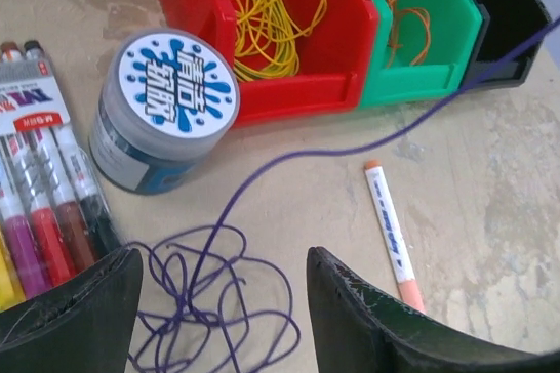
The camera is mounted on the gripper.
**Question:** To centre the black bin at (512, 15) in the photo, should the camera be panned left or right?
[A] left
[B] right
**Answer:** B

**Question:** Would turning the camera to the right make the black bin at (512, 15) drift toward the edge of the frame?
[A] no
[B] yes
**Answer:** A

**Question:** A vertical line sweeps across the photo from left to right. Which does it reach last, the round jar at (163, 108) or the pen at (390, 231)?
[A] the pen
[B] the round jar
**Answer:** A

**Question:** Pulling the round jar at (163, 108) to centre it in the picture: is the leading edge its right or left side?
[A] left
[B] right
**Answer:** B

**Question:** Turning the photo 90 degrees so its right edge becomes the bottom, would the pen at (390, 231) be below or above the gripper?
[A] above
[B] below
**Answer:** B

